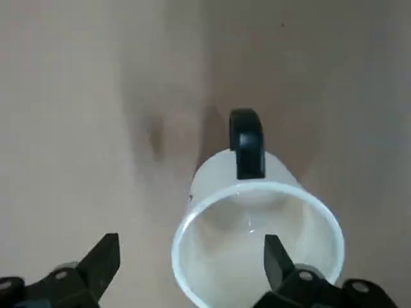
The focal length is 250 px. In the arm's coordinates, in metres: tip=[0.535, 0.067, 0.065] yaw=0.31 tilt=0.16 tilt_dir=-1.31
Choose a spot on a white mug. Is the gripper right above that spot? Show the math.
White mug: at (257, 237)
Spot straight below the gripper: (198, 193)
Gap right in the image ≈ 0.050 m
Gap up in the image ≈ -0.034 m
Image right, in the arm's axes = (cos(yaw), sin(yaw)) = (cos(0.31), sin(0.31)) = (0.952, 0.305)
Image up, in the arm's axes = (-sin(yaw), cos(yaw)) = (-0.305, 0.952)
Move = gap right × image right + gap up × image up = 0.050 × (0.952, 0.305) + (-0.034) × (-0.305, 0.952) = (0.058, -0.017) m
Goal = tip + move = (0.535, 0.067) + (0.058, -0.017) = (0.593, 0.050) m
Distance to move = √(0.058² + (-0.017)²) = 0.060 m
Lined up (within 0.02 m)? 0.060 ≥ 0.02, so no
